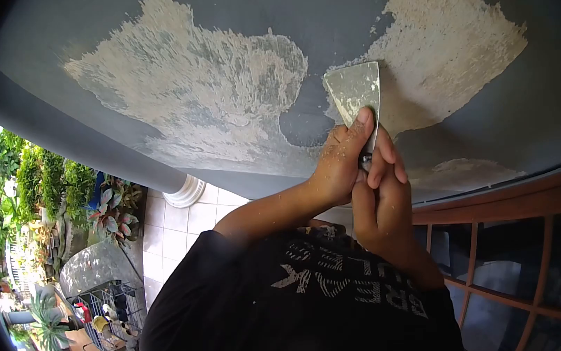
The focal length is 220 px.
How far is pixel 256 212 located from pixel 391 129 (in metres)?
0.242

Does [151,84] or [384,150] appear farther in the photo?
[151,84]

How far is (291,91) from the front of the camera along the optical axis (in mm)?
242

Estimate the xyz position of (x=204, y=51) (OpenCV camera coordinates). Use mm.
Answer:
(-77, -122, 178)

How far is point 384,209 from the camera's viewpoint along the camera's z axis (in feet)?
0.617

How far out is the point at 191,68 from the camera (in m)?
0.203

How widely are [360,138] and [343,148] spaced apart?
0.019m

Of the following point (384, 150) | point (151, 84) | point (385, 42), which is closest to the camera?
point (385, 42)

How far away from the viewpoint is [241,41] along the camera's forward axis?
0.541ft

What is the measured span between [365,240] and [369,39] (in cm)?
19.6

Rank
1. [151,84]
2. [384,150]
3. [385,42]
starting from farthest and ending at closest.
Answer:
[151,84] → [384,150] → [385,42]

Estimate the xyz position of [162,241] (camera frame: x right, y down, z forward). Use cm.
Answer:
(-114.6, 62.6, 177.4)

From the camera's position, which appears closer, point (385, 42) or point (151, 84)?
point (385, 42)

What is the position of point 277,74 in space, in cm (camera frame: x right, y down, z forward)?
(-0.4, -10.8, 21.1)

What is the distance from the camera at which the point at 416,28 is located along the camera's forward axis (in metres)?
0.113

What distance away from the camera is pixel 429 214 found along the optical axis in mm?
909

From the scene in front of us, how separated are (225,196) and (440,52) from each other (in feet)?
6.283

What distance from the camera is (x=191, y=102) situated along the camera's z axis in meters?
0.280

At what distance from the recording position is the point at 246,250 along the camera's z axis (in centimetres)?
25.4

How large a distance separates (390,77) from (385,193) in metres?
0.121

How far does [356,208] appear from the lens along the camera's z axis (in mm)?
202

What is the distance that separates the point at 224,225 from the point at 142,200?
1.953m
